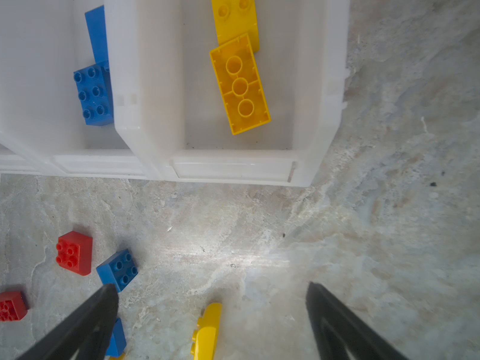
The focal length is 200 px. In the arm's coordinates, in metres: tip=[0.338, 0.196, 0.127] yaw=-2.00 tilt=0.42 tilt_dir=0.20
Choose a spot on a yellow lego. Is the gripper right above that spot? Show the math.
Yellow lego: pixel (234, 13)
Going straight down, the gripper lands at: (240, 218)
Error right in the image ~ -0.003 m
Error up in the image ~ 0.160 m
Image right, in the arm's axes = (cos(yaw), sin(yaw)) = (cos(-2.00), sin(-2.00)) = (-0.416, -0.909)
Image up, in the arm's axes = (-sin(yaw), cos(yaw)) = (0.909, -0.416)
Move = error right * image right + error up * image up = -0.003 * (-0.416, -0.909) + 0.160 * (0.909, -0.416) = (0.147, -0.064) m
New position = tip + move = (0.338, 0.196) + (0.147, -0.064) = (0.485, 0.132) m
Length of the move = sqrt(0.147**2 + (-0.064)**2) = 0.160 m
Lined up (within 0.02 m)? 0.160 >= 0.02, so no
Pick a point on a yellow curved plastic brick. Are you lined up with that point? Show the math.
Yellow curved plastic brick: pixel (204, 338)
Going straight down, the gripper lands at: (240, 218)
Error right in the image ~ -0.030 m
Error up in the image ~ -0.107 m
Image right, in the arm's axes = (cos(yaw), sin(yaw)) = (cos(-2.00), sin(-2.00)) = (-0.416, -0.909)
Image up, in the arm's axes = (-sin(yaw), cos(yaw)) = (0.909, -0.416)
Move = error right * image right + error up * image up = -0.030 * (-0.416, -0.909) + (-0.107) * (0.909, -0.416) = (-0.085, 0.072) m
New position = tip + move = (0.338, 0.196) + (-0.085, 0.072) = (0.253, 0.268) m
Length of the move = sqrt((-0.085)**2 + 0.072**2) = 0.111 m
Lined up (within 0.02 m)? 0.111 >= 0.02, so no
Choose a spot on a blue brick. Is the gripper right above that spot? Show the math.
Blue brick: pixel (116, 270)
Going straight down, the gripper lands at: (240, 218)
Error right in the image ~ -0.128 m
Error up in the image ~ -0.055 m
Image right, in the arm's axes = (cos(yaw), sin(yaw)) = (cos(-2.00), sin(-2.00)) = (-0.416, -0.909)
Image up, in the arm's axes = (-sin(yaw), cos(yaw)) = (0.909, -0.416)
Move = error right * image right + error up * image up = -0.128 * (-0.416, -0.909) + (-0.055) * (0.909, -0.416) = (0.003, 0.139) m
New position = tip + move = (0.338, 0.196) + (0.003, 0.139) = (0.341, 0.335) m
Length of the move = sqrt(0.003**2 + 0.139**2) = 0.139 m
Lined up (within 0.02 m)? 0.139 >= 0.02, so no
